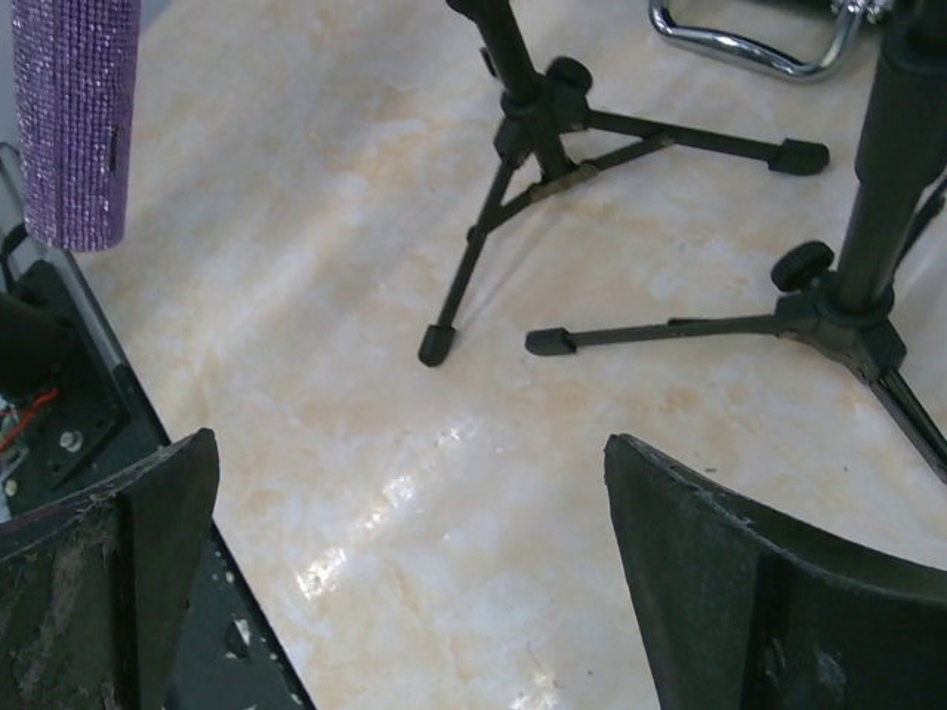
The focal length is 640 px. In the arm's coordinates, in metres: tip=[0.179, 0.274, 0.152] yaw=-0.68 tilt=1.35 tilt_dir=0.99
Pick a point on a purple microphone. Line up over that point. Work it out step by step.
Purple microphone: at (76, 36)
Spot straight below the gripper: (557, 548)
Gap right in the picture ≈ -0.097 m
Gap up in the picture ≈ 0.135 m
Picture right, in the arm's axes = (cos(yaw), sin(yaw)) = (cos(-0.68), sin(-0.68)) = (0.778, -0.629)
Picture up, in the arm's axes = (-sin(yaw), cos(yaw)) = (0.629, 0.778)
Move = gap right × picture right + gap up × picture up = -0.097 × (0.778, -0.629) + 0.135 × (0.629, 0.778) = (0.009, 0.166) m
Target = tip + move = (0.179, 0.274) + (0.009, 0.166) = (0.188, 0.440) m
Distance to move = √(0.009² + 0.166²) = 0.166 m
Lined up already (within 0.02 m)? 0.166 ≥ 0.02, so no
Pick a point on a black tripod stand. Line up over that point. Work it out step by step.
Black tripod stand: at (546, 110)
Spot straight below the gripper: (557, 548)
Gap right in the picture ≈ 0.030 m
Gap up in the picture ≈ 0.165 m
Picture right, in the arm's axes = (cos(yaw), sin(yaw)) = (cos(-0.68), sin(-0.68)) = (0.778, -0.629)
Picture up, in the arm's axes = (-sin(yaw), cos(yaw)) = (0.629, 0.778)
Move = gap right × picture right + gap up × picture up = 0.030 × (0.778, -0.629) + 0.165 × (0.629, 0.778) = (0.127, 0.110) m
Target = tip + move = (0.179, 0.274) + (0.127, 0.110) = (0.306, 0.384) m
Distance to move = √(0.127² + 0.110²) = 0.168 m
Lined up already (within 0.02 m)? 0.168 ≥ 0.02, so no
